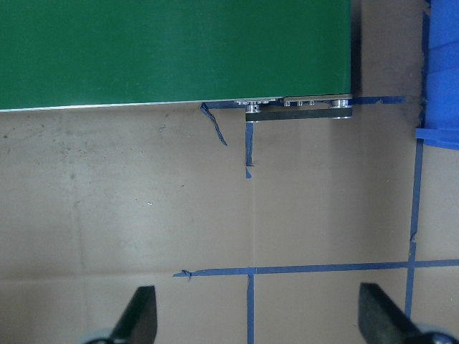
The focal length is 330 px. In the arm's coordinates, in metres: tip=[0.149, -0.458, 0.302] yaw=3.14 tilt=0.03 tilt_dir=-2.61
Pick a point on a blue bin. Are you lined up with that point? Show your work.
Blue bin: at (440, 132)
Where the gripper would land: (234, 192)
Offset right in the image ≈ 0.253 m
Offset up in the image ≈ 0.076 m
Image right, in the arm's axes = (cos(yaw), sin(yaw)) = (cos(3.14), sin(3.14)) = (-1.000, 0.002)
Image up, in the arm's axes = (-sin(yaw), cos(yaw)) = (-0.002, -1.000)
Move = offset right · image right + offset up · image up = 0.253 · (-1.000, 0.002) + 0.076 · (-0.002, -1.000) = (-0.253, -0.075) m
New position = tip + move = (0.149, -0.458) + (-0.253, -0.075) = (-0.104, -0.533) m
Length of the move = √((-0.253)² + (-0.075)²) = 0.264 m
Lined up (within 0.02 m)? 0.264 ≥ 0.02, so no
